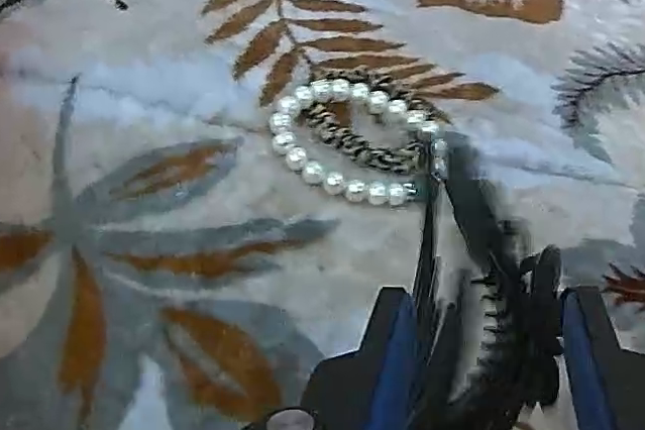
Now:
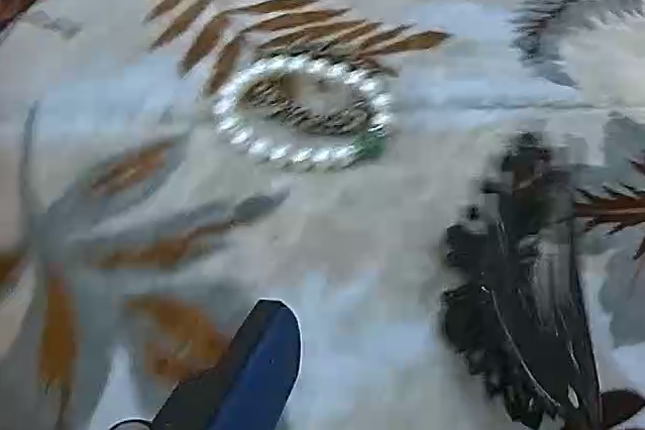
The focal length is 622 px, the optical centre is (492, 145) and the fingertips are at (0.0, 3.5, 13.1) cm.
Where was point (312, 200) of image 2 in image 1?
[363, 234]
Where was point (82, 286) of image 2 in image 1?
[115, 284]
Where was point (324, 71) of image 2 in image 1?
[384, 104]
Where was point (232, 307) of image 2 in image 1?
[279, 334]
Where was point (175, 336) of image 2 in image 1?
[214, 358]
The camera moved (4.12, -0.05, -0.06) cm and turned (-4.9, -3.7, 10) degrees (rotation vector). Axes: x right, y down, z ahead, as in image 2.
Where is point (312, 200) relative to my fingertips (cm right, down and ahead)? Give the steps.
Same point in image 1: (363, 234)
Lens distortion: small
With the camera's turn undone = (363, 234) rotated by (4.9, 3.7, -10) degrees = (418, 197)
Shift in x = 418 - 312 = 106 px
Pixels from centre = 418 - 492 = -74 px
Depth = (focal length · move right - pixels from centre · move ahead) / shift = (622 · 4.12 - (-74) · (-0.06)) / 106 = (2562.64 - 4.44) / 106 = 2558.2 / 106 = 24.1 cm
Right of the camera ≈ -7.2 cm
Down from the camera ≈ 2.2 cm
Offset = (right, down, depth) - fingertips = (-7.2, 2.2, 24.1) - (0.0, 3.5, 13.1) = (-7.2, -1.3, 11.0) cm
Between the fingers? no
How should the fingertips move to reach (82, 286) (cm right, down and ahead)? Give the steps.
Same point in image 1: (115, 284)
Lens distortion: too large to triangulate
Depth ≈ 17.1 cm
Right of the camera ≈ -13.7 cm
Down from the camera ≈ 4.7 cm
Offset = (right, down, depth) - fingertips = (-13.7, 4.7, 17.1) - (0.0, 3.5, 13.1) = (-13.7, 1.2, 4.0) cm
Between the fingers? no
